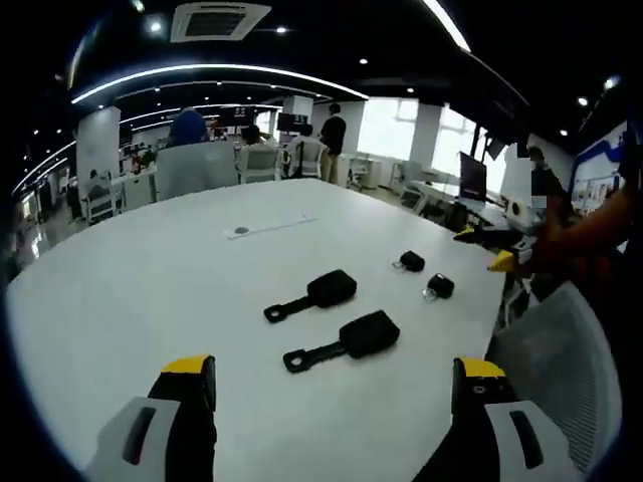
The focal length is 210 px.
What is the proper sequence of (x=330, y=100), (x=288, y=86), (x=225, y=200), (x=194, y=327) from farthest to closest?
(x=330, y=100), (x=288, y=86), (x=225, y=200), (x=194, y=327)

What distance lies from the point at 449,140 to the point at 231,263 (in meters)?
4.499

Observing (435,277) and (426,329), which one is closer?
(426,329)

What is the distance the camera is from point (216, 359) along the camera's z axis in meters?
0.217

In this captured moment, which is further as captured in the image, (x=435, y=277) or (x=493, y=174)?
(x=493, y=174)

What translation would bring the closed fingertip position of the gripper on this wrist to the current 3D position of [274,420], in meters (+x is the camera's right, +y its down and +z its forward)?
(-0.062, 0.114, 0.053)

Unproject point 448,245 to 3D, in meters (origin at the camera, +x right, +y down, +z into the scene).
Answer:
(0.372, -0.034, 0.596)

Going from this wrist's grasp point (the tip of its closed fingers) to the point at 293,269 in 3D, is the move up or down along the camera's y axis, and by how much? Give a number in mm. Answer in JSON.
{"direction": "up", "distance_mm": 33}

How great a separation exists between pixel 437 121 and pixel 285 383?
15.663ft

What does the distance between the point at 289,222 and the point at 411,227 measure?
39.6 cm

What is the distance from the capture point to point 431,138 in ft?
11.532

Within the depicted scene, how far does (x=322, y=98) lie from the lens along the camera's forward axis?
15.924 ft

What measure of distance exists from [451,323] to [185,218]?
745 mm

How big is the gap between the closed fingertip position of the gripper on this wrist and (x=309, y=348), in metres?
0.158

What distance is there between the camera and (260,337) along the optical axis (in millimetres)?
260

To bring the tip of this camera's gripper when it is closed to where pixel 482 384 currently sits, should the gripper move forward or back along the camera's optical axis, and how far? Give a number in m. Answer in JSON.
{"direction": "back", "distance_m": 0.045}

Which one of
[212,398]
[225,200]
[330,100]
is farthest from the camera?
[330,100]

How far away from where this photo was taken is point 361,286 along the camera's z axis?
38.1cm

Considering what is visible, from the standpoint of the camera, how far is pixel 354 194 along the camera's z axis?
3.076 ft

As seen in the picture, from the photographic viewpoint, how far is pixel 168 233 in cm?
46.2

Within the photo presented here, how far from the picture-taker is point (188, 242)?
0.437 metres

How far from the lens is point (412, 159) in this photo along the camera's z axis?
3.978 m

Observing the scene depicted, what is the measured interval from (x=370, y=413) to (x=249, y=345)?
0.172 metres

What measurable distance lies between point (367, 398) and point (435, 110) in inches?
190.78

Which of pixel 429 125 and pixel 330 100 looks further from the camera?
pixel 330 100

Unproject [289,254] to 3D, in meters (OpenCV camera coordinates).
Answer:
(-0.086, -0.003, 0.444)

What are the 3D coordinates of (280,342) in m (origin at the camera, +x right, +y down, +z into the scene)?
(-0.066, 0.115, 0.260)
